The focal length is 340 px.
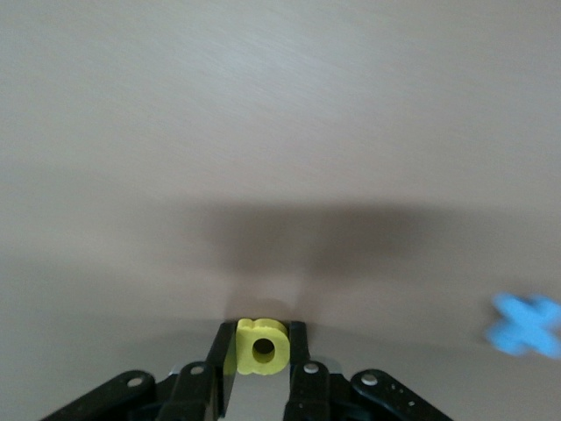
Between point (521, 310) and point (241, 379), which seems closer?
point (521, 310)

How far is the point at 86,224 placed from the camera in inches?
6.06

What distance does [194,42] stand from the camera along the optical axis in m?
0.136

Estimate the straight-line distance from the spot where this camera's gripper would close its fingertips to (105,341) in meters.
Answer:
0.076

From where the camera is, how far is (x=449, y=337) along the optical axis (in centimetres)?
15.1

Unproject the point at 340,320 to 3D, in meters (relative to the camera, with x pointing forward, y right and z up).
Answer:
(0.154, 0.026, -0.048)

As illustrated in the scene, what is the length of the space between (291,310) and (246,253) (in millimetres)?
33

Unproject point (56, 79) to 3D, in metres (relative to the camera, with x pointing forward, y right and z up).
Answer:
(0.143, -0.096, 0.057)

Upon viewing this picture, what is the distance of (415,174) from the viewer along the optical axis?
139mm

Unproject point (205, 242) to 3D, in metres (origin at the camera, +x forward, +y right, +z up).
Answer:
(0.151, -0.035, -0.013)

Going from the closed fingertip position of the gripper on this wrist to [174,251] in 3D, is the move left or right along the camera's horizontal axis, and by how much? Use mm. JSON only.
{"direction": "left", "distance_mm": 39}

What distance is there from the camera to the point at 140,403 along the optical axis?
10.4 cm

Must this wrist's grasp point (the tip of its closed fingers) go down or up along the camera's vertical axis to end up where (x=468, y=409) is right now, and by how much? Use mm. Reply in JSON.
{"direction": "down", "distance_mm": 29}

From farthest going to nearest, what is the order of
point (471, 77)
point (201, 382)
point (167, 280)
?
point (167, 280) > point (471, 77) > point (201, 382)

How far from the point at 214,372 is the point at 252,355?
3.4 centimetres

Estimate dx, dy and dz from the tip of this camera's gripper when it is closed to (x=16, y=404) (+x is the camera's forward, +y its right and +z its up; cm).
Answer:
(1.1, -12.8, -3.6)

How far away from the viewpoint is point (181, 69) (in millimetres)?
138

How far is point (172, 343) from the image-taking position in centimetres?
16.2

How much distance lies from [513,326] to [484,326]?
1.1 centimetres

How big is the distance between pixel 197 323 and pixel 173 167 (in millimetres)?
73

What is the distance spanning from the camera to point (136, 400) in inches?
4.06

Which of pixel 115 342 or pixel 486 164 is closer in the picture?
pixel 486 164

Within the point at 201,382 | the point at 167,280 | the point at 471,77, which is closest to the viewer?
the point at 201,382

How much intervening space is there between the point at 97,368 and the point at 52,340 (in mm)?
26

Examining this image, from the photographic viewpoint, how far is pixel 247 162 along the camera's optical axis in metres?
0.143

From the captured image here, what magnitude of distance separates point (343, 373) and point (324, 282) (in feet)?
0.150
